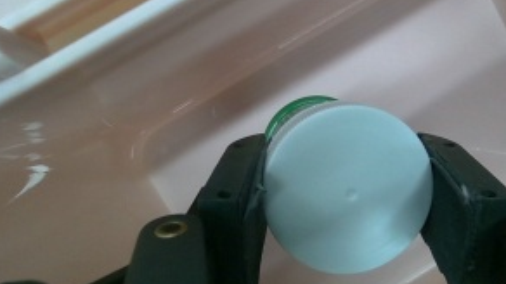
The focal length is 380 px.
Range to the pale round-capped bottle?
Looks like 8.8 cm.
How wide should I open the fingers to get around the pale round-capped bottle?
Around 4.1 cm across.
